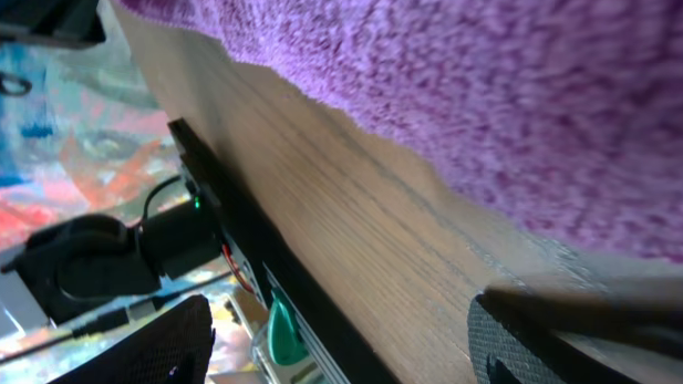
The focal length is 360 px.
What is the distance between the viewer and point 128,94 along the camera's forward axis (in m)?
1.027

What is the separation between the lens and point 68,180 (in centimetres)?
105.3

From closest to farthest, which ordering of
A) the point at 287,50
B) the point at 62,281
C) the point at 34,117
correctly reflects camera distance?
the point at 287,50 → the point at 62,281 → the point at 34,117

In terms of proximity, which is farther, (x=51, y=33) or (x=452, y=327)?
(x=51, y=33)

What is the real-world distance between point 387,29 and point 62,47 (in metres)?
0.244

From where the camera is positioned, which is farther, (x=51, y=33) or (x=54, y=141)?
(x=54, y=141)

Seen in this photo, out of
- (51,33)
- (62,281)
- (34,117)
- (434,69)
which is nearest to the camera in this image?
(434,69)

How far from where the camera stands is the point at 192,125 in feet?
1.343

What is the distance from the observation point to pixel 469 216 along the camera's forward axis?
0.082 meters

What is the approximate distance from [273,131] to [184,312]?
0.348ft

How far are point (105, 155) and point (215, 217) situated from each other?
0.990 meters

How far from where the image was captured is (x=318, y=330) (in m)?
0.214

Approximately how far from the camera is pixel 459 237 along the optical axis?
0.290 ft

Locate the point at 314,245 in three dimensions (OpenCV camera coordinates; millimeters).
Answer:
(-14, 29, 196)

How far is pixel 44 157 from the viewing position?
984 millimetres

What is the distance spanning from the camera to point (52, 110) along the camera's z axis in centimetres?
94.1

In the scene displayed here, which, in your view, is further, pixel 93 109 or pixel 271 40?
pixel 93 109

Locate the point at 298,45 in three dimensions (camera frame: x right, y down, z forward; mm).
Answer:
(-12, -39, 96)

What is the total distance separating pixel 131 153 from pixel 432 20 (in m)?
1.260

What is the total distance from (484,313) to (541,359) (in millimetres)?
23

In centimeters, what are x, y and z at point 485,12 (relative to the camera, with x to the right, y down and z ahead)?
(2.2, -2.7, 5.4)

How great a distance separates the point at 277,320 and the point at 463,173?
0.217 meters

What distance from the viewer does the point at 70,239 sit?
278mm
